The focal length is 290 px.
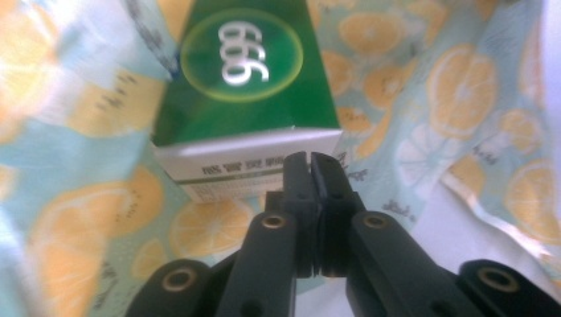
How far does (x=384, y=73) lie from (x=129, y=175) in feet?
0.638

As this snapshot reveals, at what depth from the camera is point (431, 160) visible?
0.637 ft

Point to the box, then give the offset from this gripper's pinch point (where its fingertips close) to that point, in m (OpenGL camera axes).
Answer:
(245, 86), offset (-0.024, 0.037, -0.005)

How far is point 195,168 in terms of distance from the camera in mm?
127

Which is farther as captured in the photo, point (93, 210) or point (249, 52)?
point (93, 210)

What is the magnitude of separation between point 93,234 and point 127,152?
52 mm

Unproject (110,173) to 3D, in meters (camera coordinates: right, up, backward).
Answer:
(-0.104, -0.009, -0.175)

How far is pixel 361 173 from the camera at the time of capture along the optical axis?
188 millimetres

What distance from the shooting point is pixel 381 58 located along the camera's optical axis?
226mm

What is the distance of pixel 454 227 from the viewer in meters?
0.178

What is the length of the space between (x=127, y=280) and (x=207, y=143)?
0.093 metres

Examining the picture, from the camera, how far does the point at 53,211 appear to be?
16.0 centimetres

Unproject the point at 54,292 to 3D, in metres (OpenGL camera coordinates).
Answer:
(-0.115, -0.068, -0.145)

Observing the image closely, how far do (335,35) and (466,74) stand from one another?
107 millimetres

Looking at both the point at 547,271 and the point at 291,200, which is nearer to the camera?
the point at 291,200

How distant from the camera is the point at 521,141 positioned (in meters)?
0.202

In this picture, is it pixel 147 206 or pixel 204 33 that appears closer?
pixel 204 33

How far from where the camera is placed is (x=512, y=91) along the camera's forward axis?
218mm
